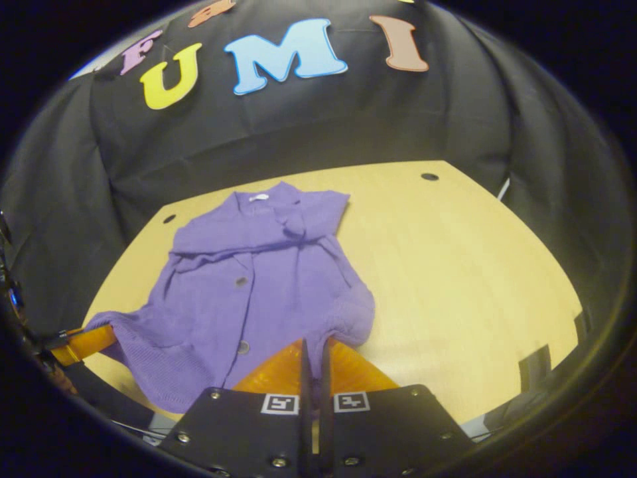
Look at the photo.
<question>Is it the spot at pixel (360, 385) or the spot at pixel (464, 261) that's closer to the camera?</question>
<answer>spot at pixel (360, 385)</answer>
<question>Is it the spot at pixel (461, 220) or the spot at pixel (255, 106) that's closer to the camera?</question>
<answer>spot at pixel (461, 220)</answer>
<question>Is it the spot at pixel (357, 221) or the spot at pixel (321, 252) that's closer to the camera?</question>
<answer>spot at pixel (321, 252)</answer>
